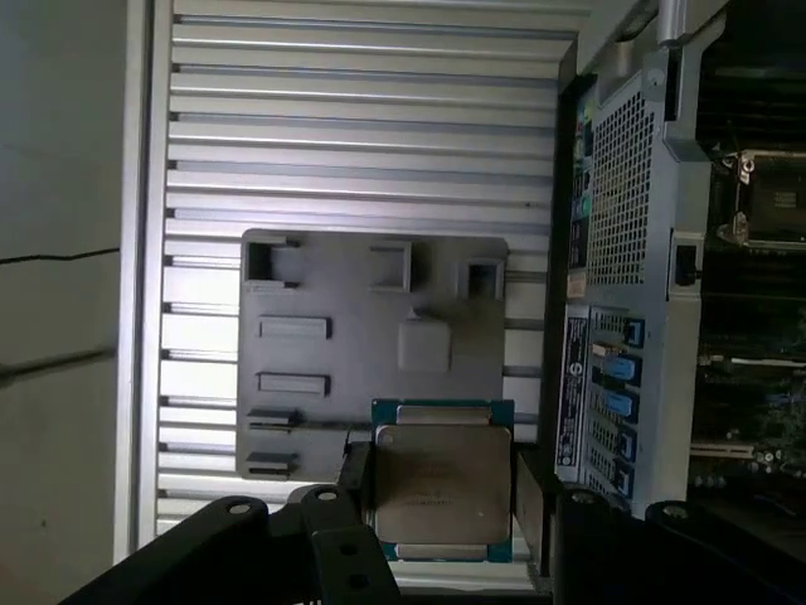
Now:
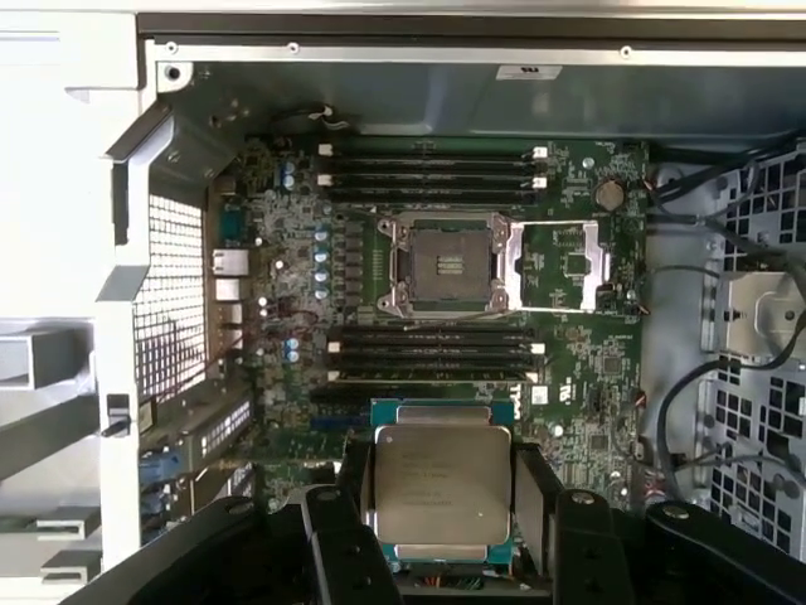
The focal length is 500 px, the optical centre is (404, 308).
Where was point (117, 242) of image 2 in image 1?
[666, 119]
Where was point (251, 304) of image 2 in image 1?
hidden
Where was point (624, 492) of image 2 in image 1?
out of view
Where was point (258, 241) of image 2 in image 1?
hidden
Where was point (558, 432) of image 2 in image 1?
out of view
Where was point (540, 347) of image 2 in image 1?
out of view
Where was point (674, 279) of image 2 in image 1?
out of view
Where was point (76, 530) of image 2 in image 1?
hidden
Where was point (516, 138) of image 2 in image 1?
out of view
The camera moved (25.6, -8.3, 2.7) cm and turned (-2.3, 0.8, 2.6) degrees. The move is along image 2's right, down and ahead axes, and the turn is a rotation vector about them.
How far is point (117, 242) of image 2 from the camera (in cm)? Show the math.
In image 1: (666, 119)
Lens distortion: small
Without the rotation = (666, 119) rotated by (2.3, -0.8, -2.6) degrees = (652, 85)
Disparity in x = 652 − 117 = 535 px
Pixels from centre = 652 − 404 = 248 px
Depth = (focal length × move right − pixels from centre × move ahead) / disparity = (500 × 25.6 − 248 × 2.7) / 535 = (12800 − 669.6) / 535 = 12130.4 / 535 = 22.7 cm
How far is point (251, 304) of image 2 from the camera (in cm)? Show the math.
In image 1: hidden, so can't triangulate
Depth ≈ 35.3 cm
